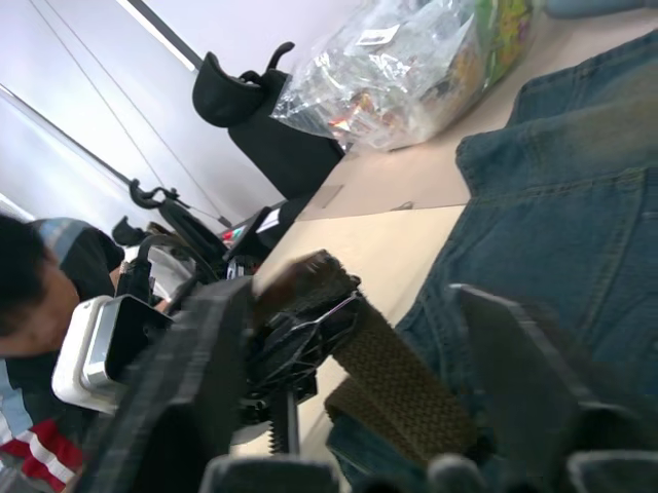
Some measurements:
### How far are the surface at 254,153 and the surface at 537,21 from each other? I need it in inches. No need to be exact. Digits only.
29

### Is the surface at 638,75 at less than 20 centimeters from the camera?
No

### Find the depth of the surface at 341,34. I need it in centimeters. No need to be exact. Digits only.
55

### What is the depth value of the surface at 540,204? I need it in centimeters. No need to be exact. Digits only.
31

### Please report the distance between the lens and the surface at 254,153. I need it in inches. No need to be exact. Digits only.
42

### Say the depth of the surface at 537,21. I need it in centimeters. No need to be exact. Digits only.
49

